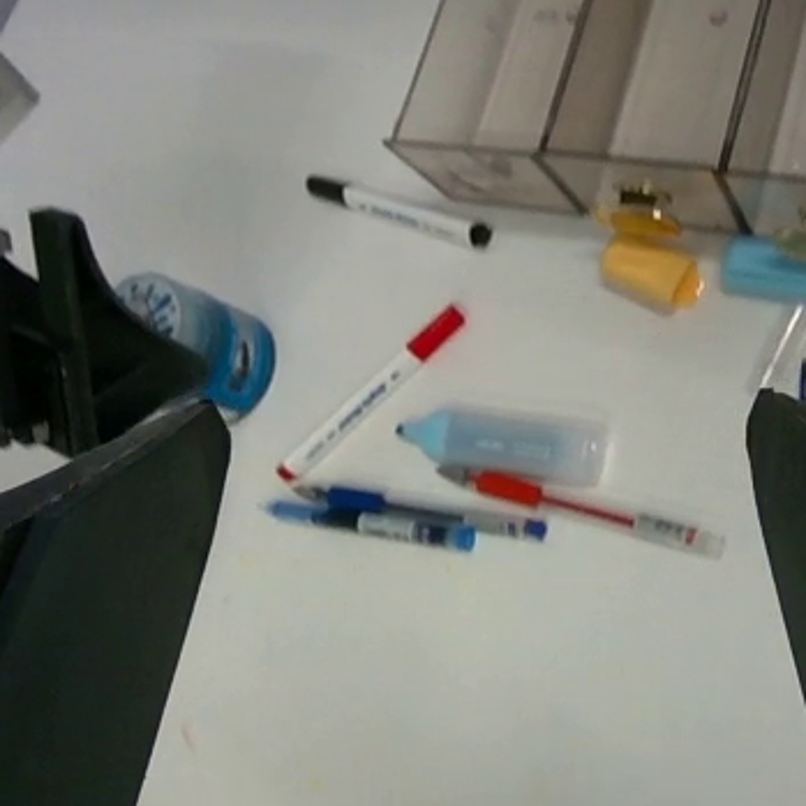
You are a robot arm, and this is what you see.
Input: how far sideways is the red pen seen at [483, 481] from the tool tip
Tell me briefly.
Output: About 9 mm to the left.
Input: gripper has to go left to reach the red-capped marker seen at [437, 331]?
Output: yes
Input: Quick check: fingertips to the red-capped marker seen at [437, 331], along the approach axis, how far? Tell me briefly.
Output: The red-capped marker seen at [437, 331]: 193 mm.
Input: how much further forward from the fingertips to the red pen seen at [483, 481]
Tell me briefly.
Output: Around 120 mm forward.
